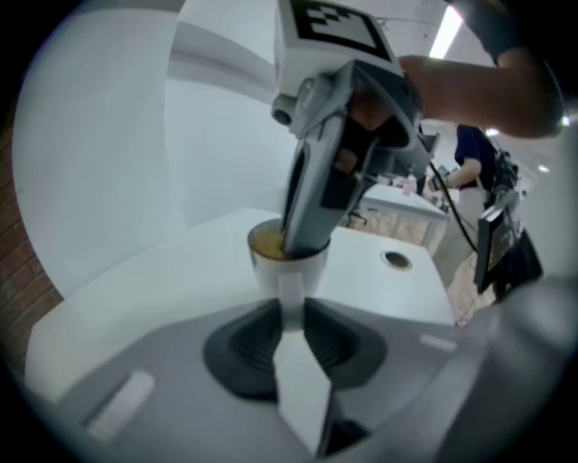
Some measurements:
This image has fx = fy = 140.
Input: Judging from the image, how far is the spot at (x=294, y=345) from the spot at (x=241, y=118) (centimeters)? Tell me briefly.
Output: ~88.7 cm
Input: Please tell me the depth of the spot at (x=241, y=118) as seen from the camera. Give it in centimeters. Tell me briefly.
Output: Estimated at 57.3 cm.
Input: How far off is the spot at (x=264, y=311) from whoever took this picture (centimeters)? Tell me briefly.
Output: I'd say 8.6 cm.
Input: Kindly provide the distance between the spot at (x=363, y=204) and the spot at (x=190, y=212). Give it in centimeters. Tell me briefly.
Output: 91.9 cm
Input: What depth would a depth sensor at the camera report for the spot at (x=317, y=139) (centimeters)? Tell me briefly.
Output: Roughly 7.5 cm.
